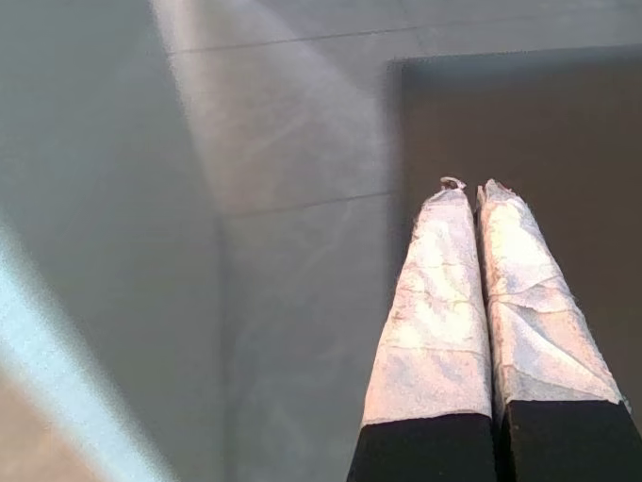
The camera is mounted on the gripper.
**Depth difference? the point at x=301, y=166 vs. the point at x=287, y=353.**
around 0.293 metres

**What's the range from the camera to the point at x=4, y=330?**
around 0.369 metres

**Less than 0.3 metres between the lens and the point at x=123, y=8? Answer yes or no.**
no

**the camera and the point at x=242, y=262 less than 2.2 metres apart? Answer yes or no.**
yes

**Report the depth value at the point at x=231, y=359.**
around 0.922 metres

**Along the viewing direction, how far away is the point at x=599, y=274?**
around 0.257 metres

